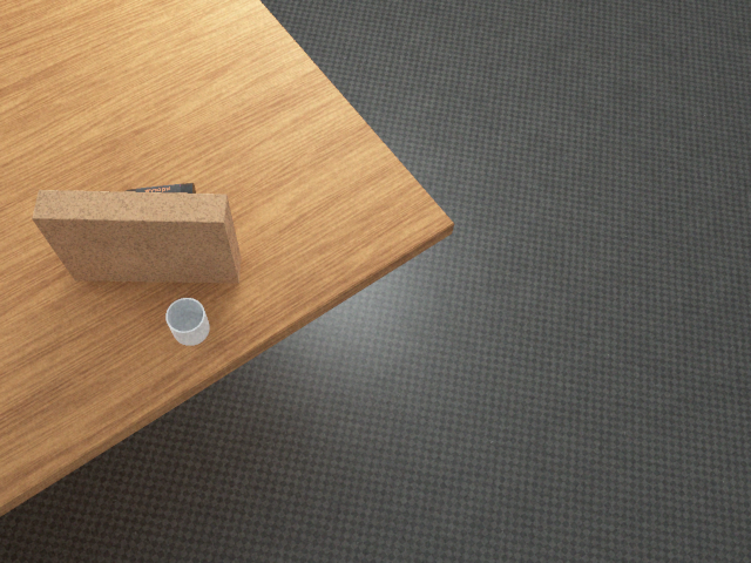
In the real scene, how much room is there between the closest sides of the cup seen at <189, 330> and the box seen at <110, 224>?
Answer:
0.041 m.
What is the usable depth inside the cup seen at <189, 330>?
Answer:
0.037 m.
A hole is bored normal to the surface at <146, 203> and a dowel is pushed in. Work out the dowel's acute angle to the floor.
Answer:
90 degrees.
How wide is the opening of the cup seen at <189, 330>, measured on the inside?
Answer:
0.041 m.
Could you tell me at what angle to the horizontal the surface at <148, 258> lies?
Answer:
90 degrees.
